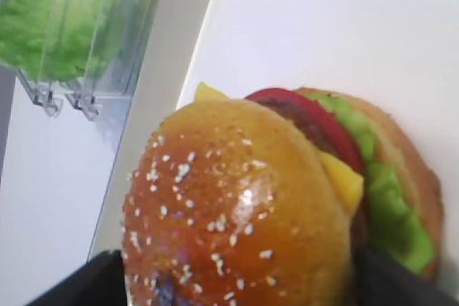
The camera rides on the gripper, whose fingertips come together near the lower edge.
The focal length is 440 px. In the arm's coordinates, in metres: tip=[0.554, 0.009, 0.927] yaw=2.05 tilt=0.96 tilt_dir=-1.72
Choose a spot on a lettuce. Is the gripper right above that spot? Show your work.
Lettuce: pixel (394, 224)
Where the gripper would land: (236, 296)
Gap right in the picture ≈ 0.024 m
Gap up in the picture ≈ 0.019 m
Picture right, in the arm's axes = (cos(yaw), sin(yaw)) = (cos(2.05), sin(2.05)) = (-0.461, 0.887)
Picture up, in the arm's axes = (-sin(yaw), cos(yaw)) = (-0.887, -0.461)
Move = gap right × picture right + gap up × picture up = 0.024 × (-0.461, 0.887) + 0.019 × (-0.887, -0.461) = (-0.028, 0.013) m
Goal = tip + move = (0.554, 0.009) + (-0.028, 0.013) = (0.526, 0.022) m
Length of the move = √((-0.028)² + 0.013²) = 0.031 m
Lined up (within 0.02 m)? 0.031 ≥ 0.02, so no
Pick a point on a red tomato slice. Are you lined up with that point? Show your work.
Red tomato slice: pixel (316, 112)
Where the gripper would land: (236, 296)
Gap right in the picture ≈ 0.010 m
Gap up in the picture ≈ 0.054 m
Picture right, in the arm's axes = (cos(yaw), sin(yaw)) = (cos(2.05), sin(2.05)) = (-0.461, 0.887)
Picture up, in the arm's axes = (-sin(yaw), cos(yaw)) = (-0.887, -0.461)
Move = gap right × picture right + gap up × picture up = 0.010 × (-0.461, 0.887) + 0.054 × (-0.887, -0.461) = (-0.053, -0.016) m
Goal = tip + move = (0.554, 0.009) + (-0.053, -0.016) = (0.501, -0.007) m
Length of the move = √((-0.053)² + (-0.016)²) = 0.055 m
Lined up (within 0.02 m)? 0.055 ≥ 0.02, so no
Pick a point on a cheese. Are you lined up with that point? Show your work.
Cheese: pixel (344, 179)
Where the gripper would land: (236, 296)
Gap right in the picture ≈ 0.030 m
Gap up in the picture ≈ 0.030 m
Picture right, in the arm's axes = (cos(yaw), sin(yaw)) = (cos(2.05), sin(2.05)) = (-0.461, 0.887)
Picture up, in the arm's axes = (-sin(yaw), cos(yaw)) = (-0.887, -0.461)
Move = gap right × picture right + gap up × picture up = 0.030 × (-0.461, 0.887) + 0.030 × (-0.887, -0.461) = (-0.040, 0.013) m
Goal = tip + move = (0.554, 0.009) + (-0.040, 0.013) = (0.514, 0.022) m
Length of the move = √((-0.040)² + 0.013²) = 0.042 m
Lined up (within 0.02 m)? 0.042 ≥ 0.02, so no
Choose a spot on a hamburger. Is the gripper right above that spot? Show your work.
Hamburger: pixel (214, 233)
Where the gripper would land: (236, 296)
Gap right in the picture ≈ 0.016 m (measured in the arm's xy plane; from this camera angle, the point appears left of the landing spot)
Gap up in the picture ≈ 0.015 m
Picture right, in the arm's axes = (cos(yaw), sin(yaw)) = (cos(2.05), sin(2.05)) = (-0.461, 0.887)
Picture up, in the arm's axes = (-sin(yaw), cos(yaw)) = (-0.887, -0.461)
Move = gap right × picture right + gap up × picture up = 0.016 × (-0.461, 0.887) + 0.015 × (-0.887, -0.461) = (-0.021, 0.007) m
Goal = tip + move = (0.554, 0.009) + (-0.021, 0.007) = (0.533, 0.016) m
Length of the move = √((-0.021)² + 0.007²) = 0.022 m
Lined up (within 0.02 m)? 0.022 ≥ 0.02, so no
